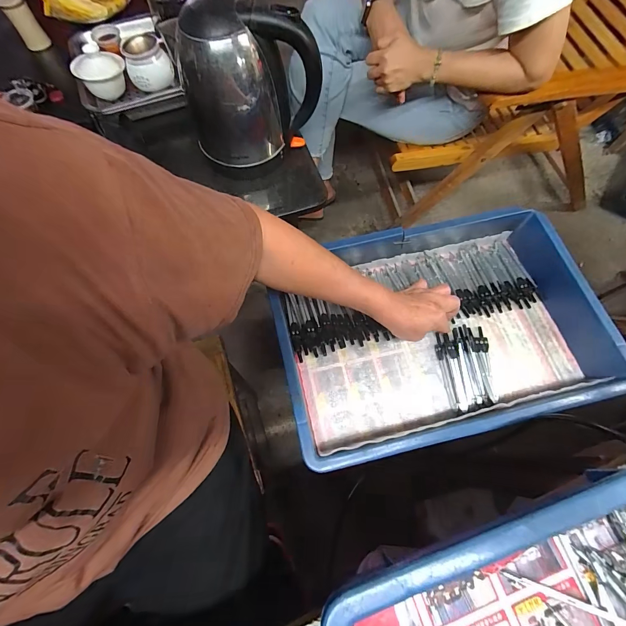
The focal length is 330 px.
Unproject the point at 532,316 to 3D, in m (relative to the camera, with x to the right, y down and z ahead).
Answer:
(0.336, 0.006, 0.506)

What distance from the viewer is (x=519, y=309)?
508mm

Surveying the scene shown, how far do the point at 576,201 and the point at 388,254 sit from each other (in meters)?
0.943

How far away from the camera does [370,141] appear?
1137mm

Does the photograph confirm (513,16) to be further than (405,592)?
Yes

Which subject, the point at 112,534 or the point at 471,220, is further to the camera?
the point at 471,220

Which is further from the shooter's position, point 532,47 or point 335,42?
point 335,42

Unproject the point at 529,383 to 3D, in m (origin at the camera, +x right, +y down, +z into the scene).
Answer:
(0.309, 0.100, 0.472)

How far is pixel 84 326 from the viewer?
0.551 ft

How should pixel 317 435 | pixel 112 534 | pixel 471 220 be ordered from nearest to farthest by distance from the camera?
pixel 112 534 → pixel 317 435 → pixel 471 220

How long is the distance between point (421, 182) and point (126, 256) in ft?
4.004

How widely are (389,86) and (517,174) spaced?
0.797m

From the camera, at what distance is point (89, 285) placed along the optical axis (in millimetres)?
164

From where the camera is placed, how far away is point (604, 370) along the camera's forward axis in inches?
17.28

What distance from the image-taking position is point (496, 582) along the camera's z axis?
0.248 meters

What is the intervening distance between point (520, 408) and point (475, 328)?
0.449ft

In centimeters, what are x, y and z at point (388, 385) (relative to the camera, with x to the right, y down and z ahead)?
(10.8, 10.3, 46.9)

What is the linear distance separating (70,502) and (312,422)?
289mm

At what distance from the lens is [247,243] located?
296 mm

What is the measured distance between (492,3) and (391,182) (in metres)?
0.681

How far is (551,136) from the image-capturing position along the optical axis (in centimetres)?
84.7

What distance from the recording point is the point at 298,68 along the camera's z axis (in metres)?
0.809

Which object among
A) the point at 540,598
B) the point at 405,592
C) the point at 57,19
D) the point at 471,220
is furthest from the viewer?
the point at 57,19
